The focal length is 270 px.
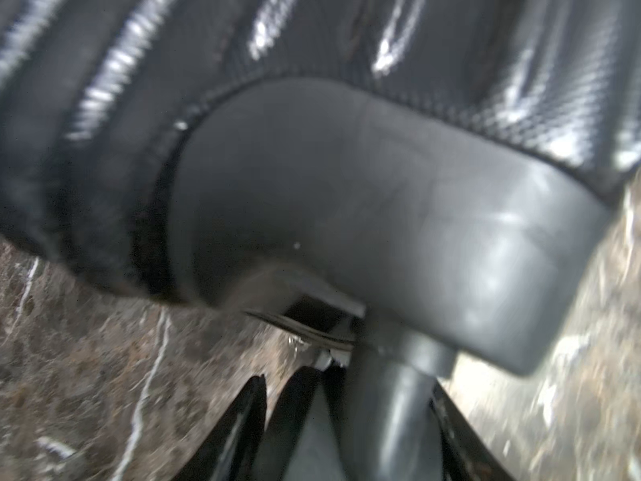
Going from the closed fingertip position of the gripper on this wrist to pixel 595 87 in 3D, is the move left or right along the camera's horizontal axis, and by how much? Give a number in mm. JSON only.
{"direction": "right", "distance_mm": 39}

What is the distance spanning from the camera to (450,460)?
64mm

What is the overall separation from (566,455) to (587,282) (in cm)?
13.5

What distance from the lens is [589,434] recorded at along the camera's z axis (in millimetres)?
210

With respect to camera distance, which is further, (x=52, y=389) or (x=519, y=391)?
(x=52, y=389)

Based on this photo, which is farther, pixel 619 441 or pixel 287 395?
pixel 619 441

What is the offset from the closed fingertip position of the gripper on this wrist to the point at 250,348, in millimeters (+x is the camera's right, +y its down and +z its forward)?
(-71, 48, 167)

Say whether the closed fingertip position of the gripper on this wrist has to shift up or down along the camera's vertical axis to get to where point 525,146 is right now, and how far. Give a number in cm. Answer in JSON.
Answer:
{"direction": "up", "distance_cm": 6.3}

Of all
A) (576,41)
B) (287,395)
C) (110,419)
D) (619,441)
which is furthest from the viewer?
(110,419)

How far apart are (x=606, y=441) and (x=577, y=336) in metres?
0.076

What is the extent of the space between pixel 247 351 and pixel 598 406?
30.4cm

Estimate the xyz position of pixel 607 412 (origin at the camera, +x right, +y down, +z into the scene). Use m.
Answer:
(0.236, 0.132, 0.211)

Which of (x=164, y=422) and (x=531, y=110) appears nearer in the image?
(x=531, y=110)

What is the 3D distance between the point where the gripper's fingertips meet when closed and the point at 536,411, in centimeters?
23.1

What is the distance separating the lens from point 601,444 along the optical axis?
20.8 cm

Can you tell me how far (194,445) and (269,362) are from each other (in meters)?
0.096

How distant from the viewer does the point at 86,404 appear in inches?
11.06

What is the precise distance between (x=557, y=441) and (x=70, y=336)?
1.522 ft

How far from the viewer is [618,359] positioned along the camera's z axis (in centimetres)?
21.5

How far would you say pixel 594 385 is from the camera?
0.215 metres

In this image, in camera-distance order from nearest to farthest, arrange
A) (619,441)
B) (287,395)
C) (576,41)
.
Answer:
1. (576,41)
2. (287,395)
3. (619,441)

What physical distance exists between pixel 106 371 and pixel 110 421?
0.043 m

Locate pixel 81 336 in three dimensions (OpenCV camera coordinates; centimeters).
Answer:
(-24.4, 9.3, 29.4)

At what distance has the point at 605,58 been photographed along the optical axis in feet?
0.133

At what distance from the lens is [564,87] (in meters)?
0.041

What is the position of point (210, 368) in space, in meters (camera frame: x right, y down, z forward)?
(-0.104, 0.114, 0.266)

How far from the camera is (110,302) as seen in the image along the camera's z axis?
0.295 metres
